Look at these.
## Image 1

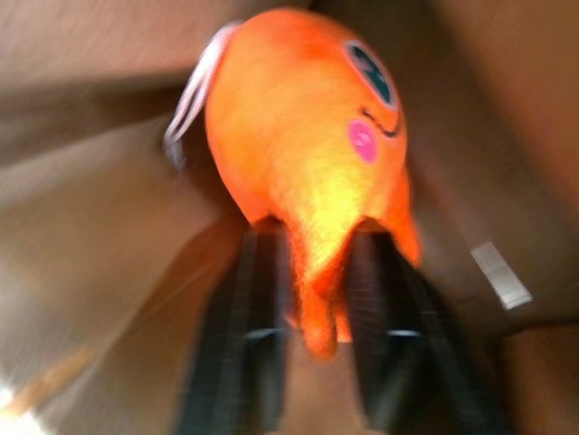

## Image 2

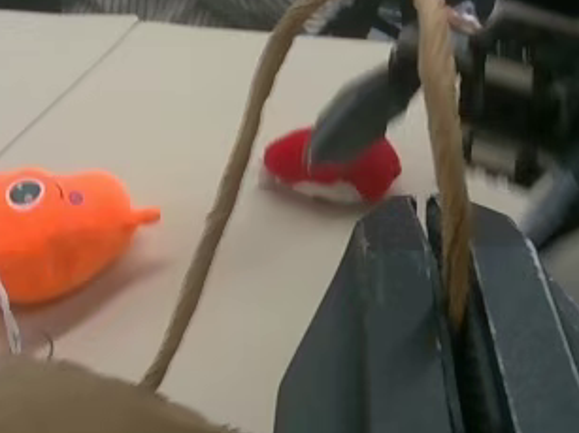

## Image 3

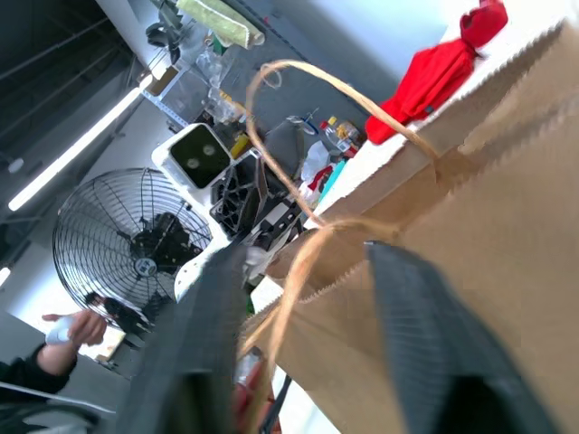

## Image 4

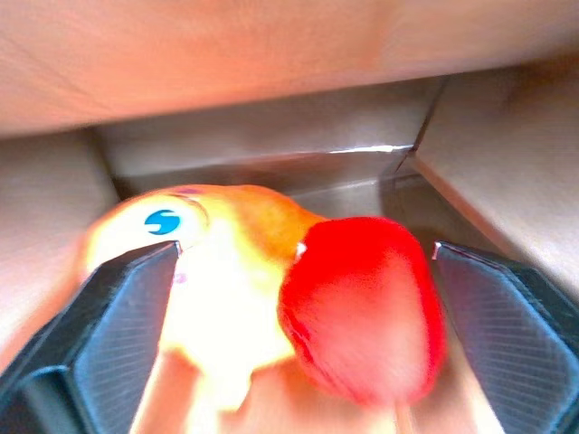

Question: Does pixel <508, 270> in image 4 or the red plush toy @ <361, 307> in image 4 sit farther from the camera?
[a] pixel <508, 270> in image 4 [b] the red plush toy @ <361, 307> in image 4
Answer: [b]

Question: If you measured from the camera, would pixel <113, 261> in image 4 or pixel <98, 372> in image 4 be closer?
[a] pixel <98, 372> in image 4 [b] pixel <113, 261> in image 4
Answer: [a]

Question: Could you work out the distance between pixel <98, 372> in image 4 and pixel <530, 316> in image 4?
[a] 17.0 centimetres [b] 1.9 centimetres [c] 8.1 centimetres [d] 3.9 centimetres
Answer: [c]

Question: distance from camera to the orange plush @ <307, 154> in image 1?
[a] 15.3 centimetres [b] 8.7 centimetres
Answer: [b]

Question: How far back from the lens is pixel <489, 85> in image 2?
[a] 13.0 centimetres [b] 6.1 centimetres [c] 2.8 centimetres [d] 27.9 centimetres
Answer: [d]

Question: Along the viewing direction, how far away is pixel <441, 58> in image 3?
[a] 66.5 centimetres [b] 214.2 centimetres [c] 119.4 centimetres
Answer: [a]

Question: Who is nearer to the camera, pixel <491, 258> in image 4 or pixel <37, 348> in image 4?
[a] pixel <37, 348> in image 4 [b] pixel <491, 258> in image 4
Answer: [a]

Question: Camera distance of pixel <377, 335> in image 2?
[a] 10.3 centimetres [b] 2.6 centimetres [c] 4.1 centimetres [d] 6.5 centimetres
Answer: [d]

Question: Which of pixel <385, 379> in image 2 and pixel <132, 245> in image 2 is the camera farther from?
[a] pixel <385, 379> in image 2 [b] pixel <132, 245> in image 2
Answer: [b]

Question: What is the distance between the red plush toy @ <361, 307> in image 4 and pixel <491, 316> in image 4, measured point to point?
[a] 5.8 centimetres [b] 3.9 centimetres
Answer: [b]

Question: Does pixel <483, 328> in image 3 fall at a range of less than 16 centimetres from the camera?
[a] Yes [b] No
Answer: [a]

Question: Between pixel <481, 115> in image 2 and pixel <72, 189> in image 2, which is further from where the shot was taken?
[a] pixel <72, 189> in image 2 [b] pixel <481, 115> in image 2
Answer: [a]

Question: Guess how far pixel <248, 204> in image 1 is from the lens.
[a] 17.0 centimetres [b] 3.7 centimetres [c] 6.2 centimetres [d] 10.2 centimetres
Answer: [d]

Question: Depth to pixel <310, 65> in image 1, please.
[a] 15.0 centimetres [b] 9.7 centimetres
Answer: [b]

